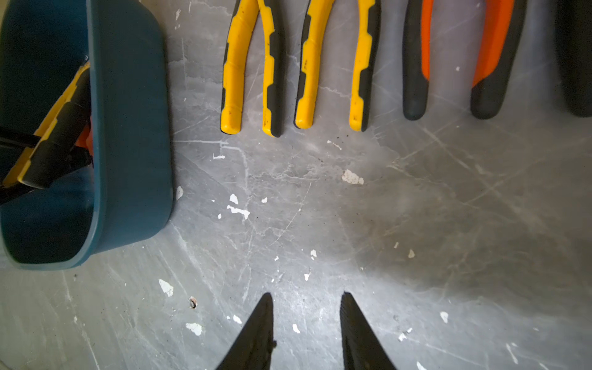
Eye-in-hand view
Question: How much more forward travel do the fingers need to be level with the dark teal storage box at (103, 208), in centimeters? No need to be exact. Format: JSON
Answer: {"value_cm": 6}

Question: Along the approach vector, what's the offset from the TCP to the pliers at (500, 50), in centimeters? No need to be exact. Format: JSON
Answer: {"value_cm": 6}

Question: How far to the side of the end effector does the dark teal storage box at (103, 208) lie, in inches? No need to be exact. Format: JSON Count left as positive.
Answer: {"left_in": 5}

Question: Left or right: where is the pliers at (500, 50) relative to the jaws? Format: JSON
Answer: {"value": "right"}

